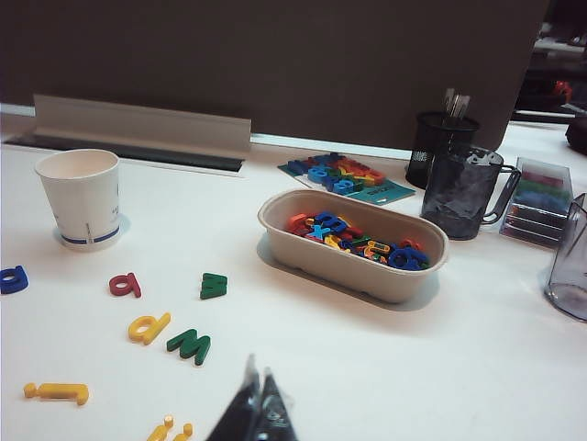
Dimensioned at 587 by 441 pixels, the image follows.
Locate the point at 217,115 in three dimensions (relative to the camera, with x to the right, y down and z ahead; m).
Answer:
(-0.141, -0.180, 0.725)

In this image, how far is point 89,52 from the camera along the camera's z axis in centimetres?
69.0

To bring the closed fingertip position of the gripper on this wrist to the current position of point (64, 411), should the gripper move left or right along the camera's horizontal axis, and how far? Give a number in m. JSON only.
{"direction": "left", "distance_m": 0.142}

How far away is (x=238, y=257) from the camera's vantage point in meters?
0.435

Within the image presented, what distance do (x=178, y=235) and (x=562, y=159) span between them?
0.753 meters

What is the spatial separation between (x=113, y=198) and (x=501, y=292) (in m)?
0.399

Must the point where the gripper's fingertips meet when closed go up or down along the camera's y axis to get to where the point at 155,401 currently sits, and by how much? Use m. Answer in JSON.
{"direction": "down", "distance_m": 0.085}

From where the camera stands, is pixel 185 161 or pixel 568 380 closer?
pixel 568 380

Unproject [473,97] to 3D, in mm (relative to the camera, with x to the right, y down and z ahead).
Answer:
(281, -194, 672)

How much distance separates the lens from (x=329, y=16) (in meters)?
0.631

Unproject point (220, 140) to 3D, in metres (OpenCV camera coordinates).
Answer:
(-0.131, -0.133, 0.701)

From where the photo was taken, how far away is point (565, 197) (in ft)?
1.789

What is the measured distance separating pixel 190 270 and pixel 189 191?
0.583 ft

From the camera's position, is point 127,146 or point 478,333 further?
point 127,146

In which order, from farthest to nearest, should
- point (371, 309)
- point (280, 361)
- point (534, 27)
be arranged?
point (534, 27), point (371, 309), point (280, 361)

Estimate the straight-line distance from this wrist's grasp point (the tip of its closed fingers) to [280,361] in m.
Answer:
0.235

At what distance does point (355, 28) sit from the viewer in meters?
0.636

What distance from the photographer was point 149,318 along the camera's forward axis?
1.116ft

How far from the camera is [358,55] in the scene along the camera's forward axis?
2.148 feet

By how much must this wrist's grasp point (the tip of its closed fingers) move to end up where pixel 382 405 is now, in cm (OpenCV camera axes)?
(6.7, 9.3, 19.8)

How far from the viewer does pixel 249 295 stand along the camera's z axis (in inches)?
15.15

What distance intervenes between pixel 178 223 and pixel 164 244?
0.046 m

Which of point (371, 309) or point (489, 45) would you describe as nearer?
point (371, 309)

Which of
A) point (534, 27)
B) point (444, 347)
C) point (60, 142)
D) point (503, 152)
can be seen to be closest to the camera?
point (444, 347)

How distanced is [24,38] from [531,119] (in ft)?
3.627

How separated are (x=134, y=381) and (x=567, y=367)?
338mm

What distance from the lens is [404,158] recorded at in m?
0.753
